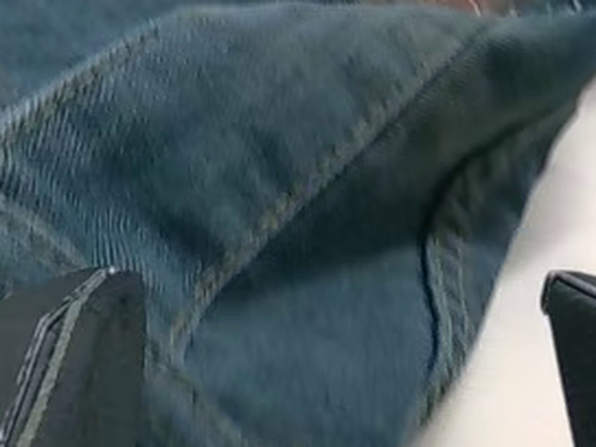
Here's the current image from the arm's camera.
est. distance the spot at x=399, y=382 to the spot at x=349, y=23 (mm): 74
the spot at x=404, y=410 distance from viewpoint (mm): 152
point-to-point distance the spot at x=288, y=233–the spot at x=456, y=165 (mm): 55
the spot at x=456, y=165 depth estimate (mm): 197
